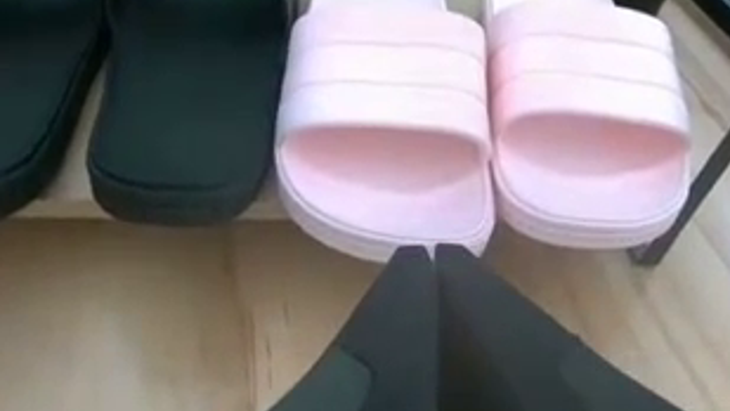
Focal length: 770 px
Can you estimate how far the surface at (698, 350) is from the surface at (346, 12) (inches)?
~9.2 inches
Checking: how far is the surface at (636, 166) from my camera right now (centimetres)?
~36.0 centimetres
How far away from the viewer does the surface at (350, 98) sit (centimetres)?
~33.6 centimetres
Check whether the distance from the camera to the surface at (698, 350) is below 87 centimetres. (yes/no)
Yes
